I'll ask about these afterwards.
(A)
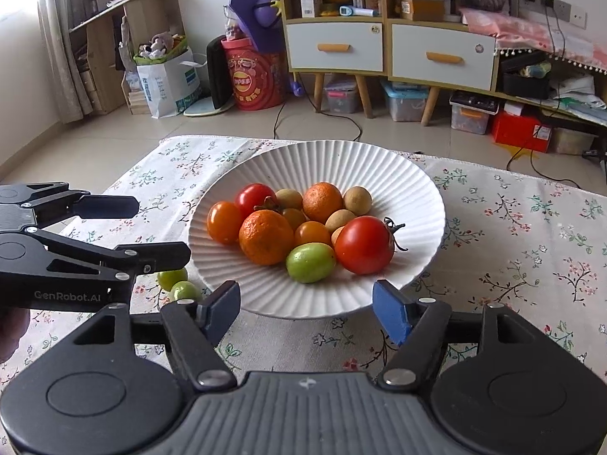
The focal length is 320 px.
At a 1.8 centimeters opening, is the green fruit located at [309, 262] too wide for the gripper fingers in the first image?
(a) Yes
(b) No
(a)
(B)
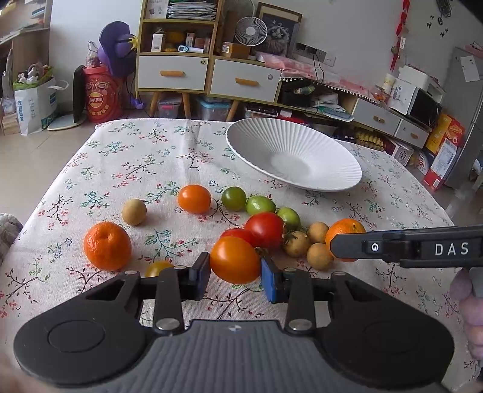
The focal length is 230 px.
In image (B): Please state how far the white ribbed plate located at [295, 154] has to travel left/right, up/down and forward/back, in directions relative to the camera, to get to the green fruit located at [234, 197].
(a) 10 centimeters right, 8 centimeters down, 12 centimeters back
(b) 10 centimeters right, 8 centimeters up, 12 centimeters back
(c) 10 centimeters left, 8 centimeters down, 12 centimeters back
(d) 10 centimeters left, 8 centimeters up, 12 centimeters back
(c)
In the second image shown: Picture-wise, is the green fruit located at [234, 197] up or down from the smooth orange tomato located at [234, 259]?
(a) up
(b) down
(a)
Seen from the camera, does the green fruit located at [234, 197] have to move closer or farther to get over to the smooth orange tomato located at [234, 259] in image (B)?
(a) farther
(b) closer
(b)
